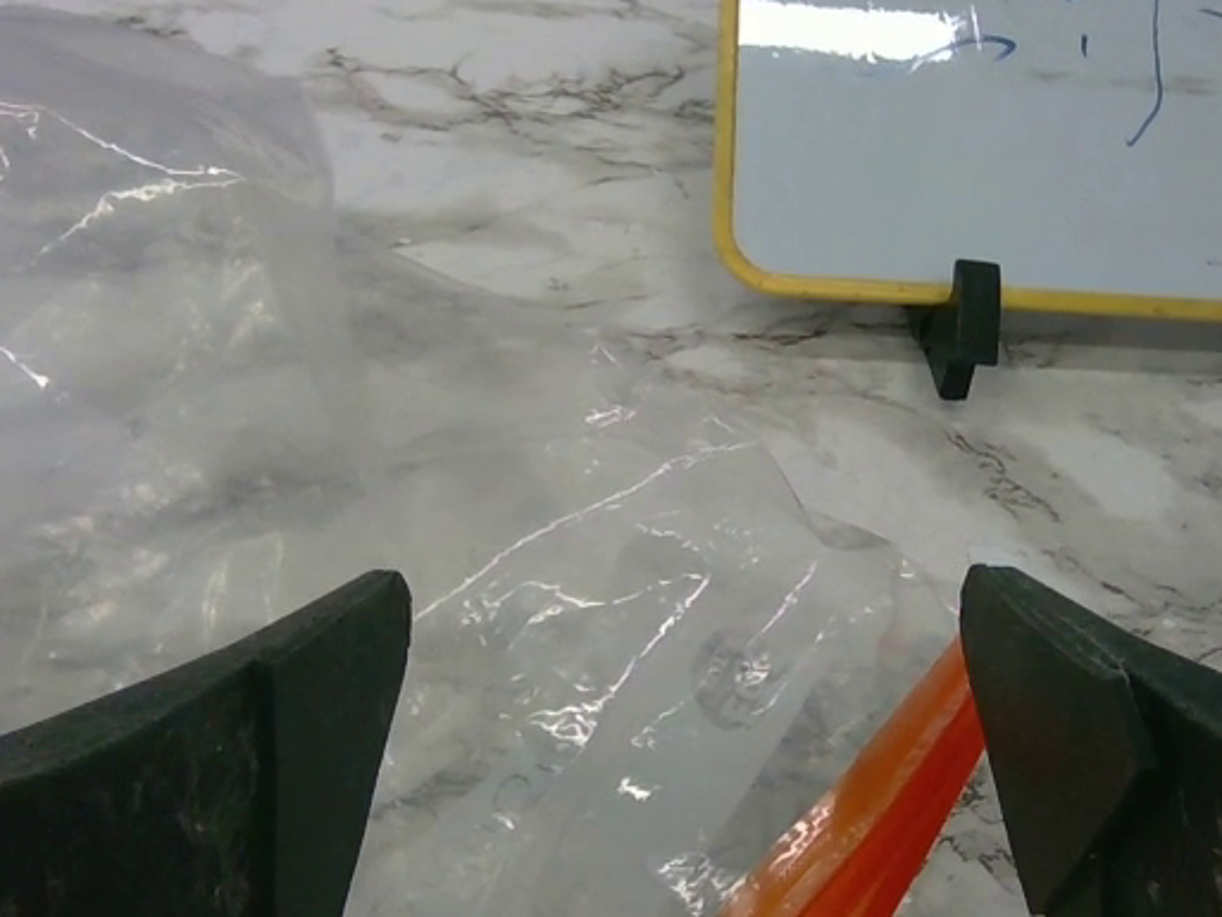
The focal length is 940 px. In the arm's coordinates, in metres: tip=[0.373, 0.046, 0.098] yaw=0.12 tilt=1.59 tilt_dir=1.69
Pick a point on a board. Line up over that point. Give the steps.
Board: pixel (1168, 105)
Spot straight below the gripper: (666, 788)
Error right in the image ≈ 0.153 m
Error up in the image ≈ 0.195 m
Image right, in the arm's axes = (cos(yaw), sin(yaw)) = (cos(0.12), sin(0.12)) = (0.993, 0.120)
Image up, in the arm's axes = (-sin(yaw), cos(yaw)) = (-0.120, 0.993)
Move = error right × image right + error up × image up = 0.153 × (0.993, 0.120) + 0.195 × (-0.120, 0.993) = (0.129, 0.212) m
New position = tip + move = (0.373, 0.046) + (0.129, 0.212) = (0.502, 0.258) m
Length of the move = √(0.129² + 0.212²) = 0.248 m
Lined up already (within 0.02 m)? 0.248 ≥ 0.02, so no
